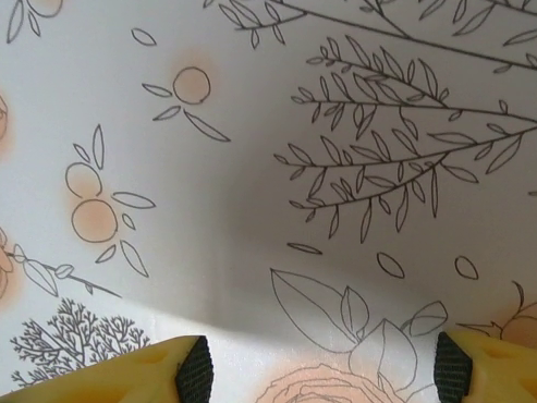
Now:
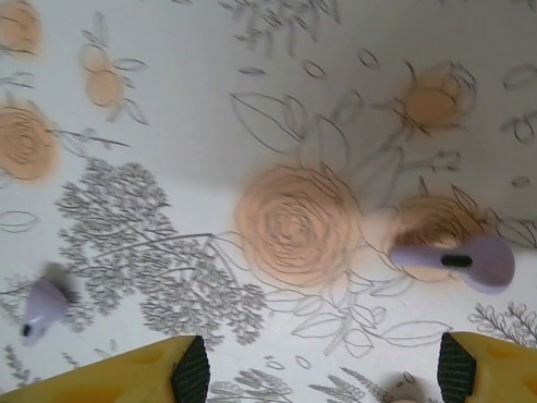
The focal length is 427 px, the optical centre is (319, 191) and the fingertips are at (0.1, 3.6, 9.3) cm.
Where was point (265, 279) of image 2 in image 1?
out of view
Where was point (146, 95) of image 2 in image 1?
[152, 242]
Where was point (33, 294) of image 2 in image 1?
out of view
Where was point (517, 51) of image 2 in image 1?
out of view
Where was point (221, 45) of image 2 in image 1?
[268, 206]
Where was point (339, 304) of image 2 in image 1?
out of view
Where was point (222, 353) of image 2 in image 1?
out of view
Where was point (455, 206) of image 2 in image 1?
out of view
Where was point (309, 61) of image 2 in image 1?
[386, 253]
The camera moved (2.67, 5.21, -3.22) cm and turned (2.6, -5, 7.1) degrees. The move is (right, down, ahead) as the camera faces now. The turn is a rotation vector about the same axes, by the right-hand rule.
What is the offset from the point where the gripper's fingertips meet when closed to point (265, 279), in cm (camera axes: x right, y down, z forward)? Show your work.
Match in image 1: out of view, so can't triangulate
Estimated depth: about 13.9 cm
Right of the camera = (x - centre x) * depth / focal length = (265 - 319) * 13.9 / 427 = -1.8 cm
Down from the camera = (y - centre y) * depth / focal length = (279 - 191) * 13.9 / 427 = 2.9 cm
From the fingertips = (right, down, depth) - fingertips = (-1.8, 2.9, 13.9) - (0.1, 3.6, 9.3) = (-1.9, -0.7, 4.6) cm
Between the fingers? no
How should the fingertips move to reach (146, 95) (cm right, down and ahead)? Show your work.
Match in image 1: (152, 242)
Lens distortion: small
With the camera's turn undone = (152, 242) rotated by (-2.6, 5, -7.1) degrees = (201, 278)
Shift in y = 278 - 95 = 183 px
Pixels from centre = 278 - 191 = 87 px
Depth = (focal length * move down - pixels from centre * move ahead) / shift = (427 * 5.21 - 87 * (-3.22)) / 183 = (2224.67 - (-280.14)) / 183 = 2504.81 / 183 = 13.7 cm
Right of the camera = (x - centre x) * depth / focal length = (146 - 319) * 13.7 / 427 = -5.6 cm
Down from the camera = (y - centre y) * depth / focal length = (95 - 191) * 13.7 / 427 = -3.1 cm
From the fingertips = (right, down, depth) - fingertips = (-5.6, -3.1, 13.7) - (0.1, 3.6, 9.3) = (-5.7, -6.7, 4.4) cm
Between the fingers? no
